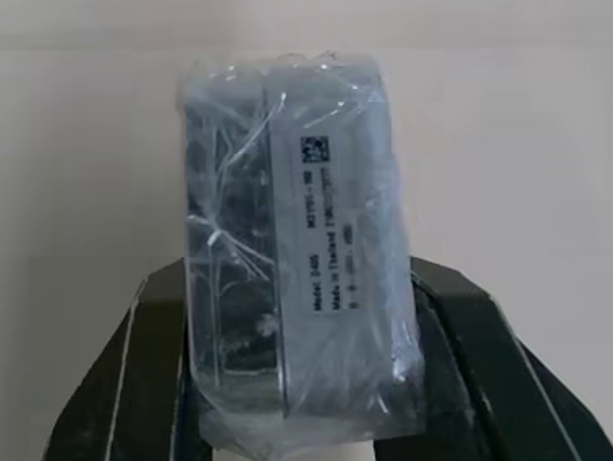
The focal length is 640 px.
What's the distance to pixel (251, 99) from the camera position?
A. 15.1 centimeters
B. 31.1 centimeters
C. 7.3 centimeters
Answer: C
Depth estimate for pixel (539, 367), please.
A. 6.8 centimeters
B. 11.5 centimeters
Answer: A
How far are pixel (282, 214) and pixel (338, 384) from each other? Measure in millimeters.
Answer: 19 millimeters
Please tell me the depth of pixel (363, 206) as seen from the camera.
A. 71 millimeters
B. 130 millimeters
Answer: A
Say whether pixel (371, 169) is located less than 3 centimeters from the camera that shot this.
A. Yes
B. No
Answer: B
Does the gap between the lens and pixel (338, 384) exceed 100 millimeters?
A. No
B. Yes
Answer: A
